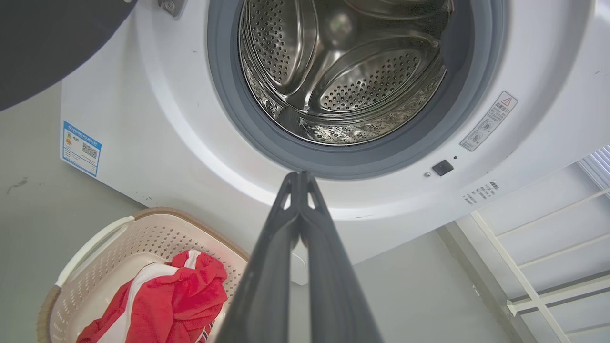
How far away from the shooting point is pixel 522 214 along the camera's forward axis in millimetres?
1458

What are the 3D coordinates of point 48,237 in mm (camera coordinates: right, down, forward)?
(-433, 122, 373)

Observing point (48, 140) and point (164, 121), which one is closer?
point (164, 121)

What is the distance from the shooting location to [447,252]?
1.422 m

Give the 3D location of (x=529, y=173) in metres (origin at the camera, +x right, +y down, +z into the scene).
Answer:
(0.314, 0.011, 0.313)

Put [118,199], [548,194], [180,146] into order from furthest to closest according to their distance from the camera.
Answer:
1. [548,194]
2. [118,199]
3. [180,146]

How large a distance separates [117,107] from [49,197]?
244mm

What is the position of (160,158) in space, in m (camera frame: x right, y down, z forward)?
(-0.241, -0.012, 0.391)

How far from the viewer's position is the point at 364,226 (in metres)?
0.424

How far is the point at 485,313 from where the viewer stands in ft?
4.182

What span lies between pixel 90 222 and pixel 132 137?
0.202 m

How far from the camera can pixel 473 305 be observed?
49.09 inches

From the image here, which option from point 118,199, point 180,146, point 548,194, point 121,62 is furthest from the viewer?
point 548,194

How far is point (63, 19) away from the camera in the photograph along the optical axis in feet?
0.614

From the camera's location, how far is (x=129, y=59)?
0.291 meters

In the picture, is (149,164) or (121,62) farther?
(149,164)

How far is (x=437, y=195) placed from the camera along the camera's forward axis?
368mm

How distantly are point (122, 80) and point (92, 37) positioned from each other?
0.105 m

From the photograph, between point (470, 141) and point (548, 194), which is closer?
point (470, 141)

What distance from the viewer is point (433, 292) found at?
41.66 inches

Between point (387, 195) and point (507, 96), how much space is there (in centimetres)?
21.0

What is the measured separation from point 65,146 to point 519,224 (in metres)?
2.180

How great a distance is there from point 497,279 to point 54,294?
7.195 feet
